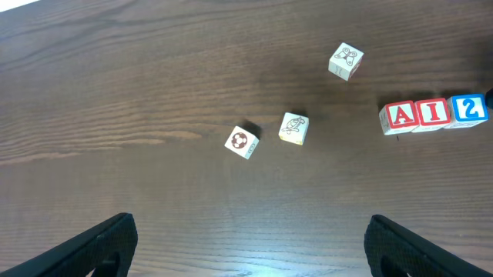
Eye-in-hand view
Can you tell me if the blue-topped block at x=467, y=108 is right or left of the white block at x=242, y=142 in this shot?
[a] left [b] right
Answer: b
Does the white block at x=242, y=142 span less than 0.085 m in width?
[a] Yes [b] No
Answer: a
